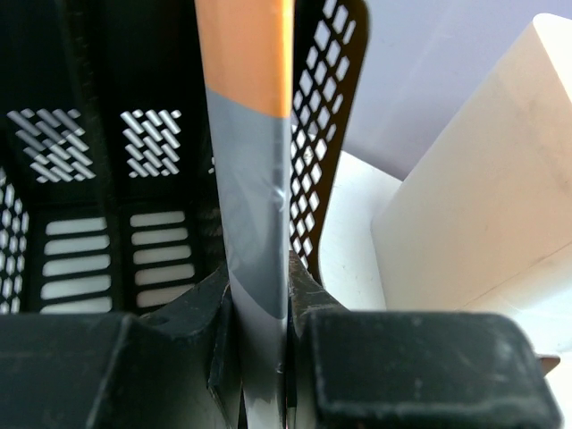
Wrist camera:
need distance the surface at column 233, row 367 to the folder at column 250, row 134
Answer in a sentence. That's roughly 4.9 centimetres.
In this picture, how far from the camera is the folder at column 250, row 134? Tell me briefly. Roughly 6.5 centimetres.
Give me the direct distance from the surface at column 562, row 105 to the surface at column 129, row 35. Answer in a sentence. The distance is about 30.0 centimetres.
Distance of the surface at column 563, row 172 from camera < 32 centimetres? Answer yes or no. Yes.
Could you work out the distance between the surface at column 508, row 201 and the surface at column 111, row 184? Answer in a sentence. It comes to 35.4 centimetres.
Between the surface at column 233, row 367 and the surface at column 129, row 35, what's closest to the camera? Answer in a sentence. It looks like the surface at column 233, row 367 is nearer.
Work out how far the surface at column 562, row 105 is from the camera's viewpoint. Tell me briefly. Roughly 22.9 centimetres from the viewpoint.
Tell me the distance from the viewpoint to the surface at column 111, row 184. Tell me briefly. Around 35.3 centimetres.
